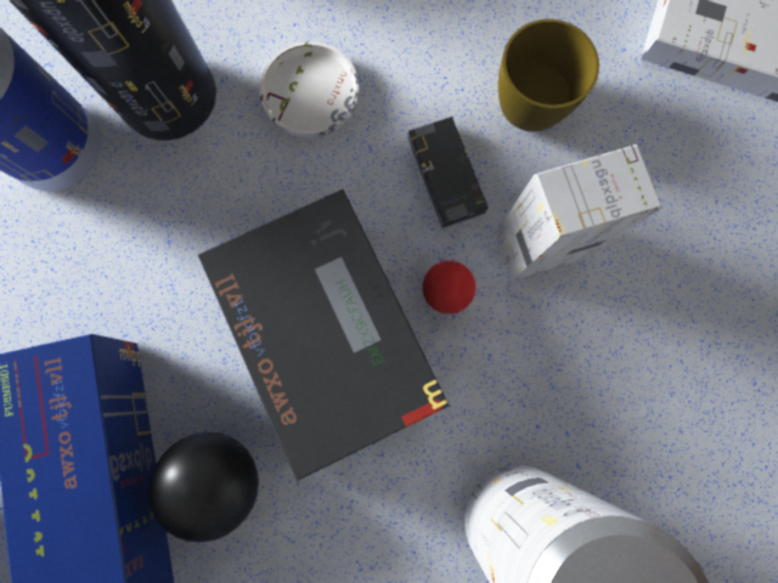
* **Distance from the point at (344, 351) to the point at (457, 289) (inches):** 2.6
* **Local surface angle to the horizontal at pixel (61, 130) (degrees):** 90
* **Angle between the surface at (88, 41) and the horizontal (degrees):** 90
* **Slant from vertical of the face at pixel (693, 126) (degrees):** 90
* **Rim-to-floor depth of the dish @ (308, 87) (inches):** 0.3
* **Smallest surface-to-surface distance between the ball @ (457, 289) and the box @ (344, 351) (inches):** 0.6
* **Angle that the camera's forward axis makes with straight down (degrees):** 10
